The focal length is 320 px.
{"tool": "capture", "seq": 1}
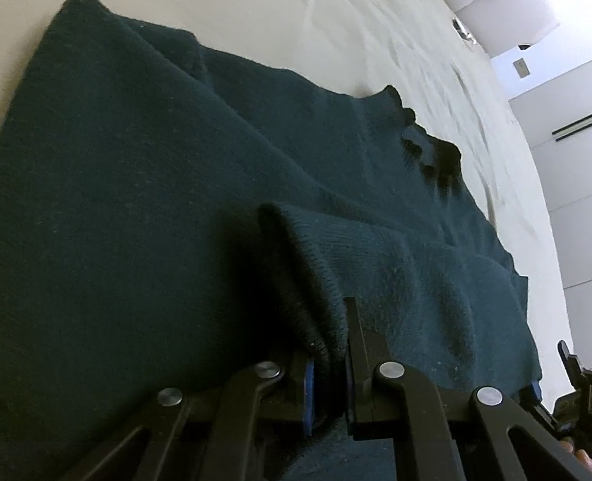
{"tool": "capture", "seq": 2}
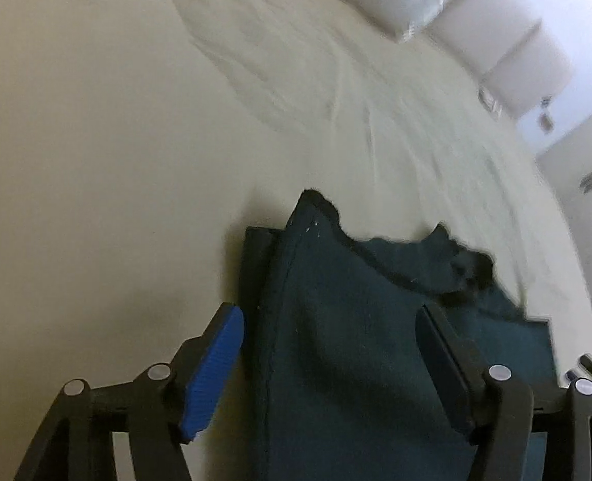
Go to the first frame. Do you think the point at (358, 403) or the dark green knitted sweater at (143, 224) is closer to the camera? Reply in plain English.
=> The closer one is the point at (358, 403).
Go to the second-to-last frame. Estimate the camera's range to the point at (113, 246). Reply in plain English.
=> It's about 8.3 cm away.
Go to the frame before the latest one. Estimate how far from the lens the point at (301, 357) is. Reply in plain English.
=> I'd say 8.7 cm.
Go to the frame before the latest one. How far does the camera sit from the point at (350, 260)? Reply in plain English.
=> Roughly 12.1 cm from the viewpoint.
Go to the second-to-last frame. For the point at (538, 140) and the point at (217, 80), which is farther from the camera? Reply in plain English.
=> The point at (538, 140) sits farther back.
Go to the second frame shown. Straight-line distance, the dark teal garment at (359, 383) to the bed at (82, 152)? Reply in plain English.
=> approx 19.7 cm
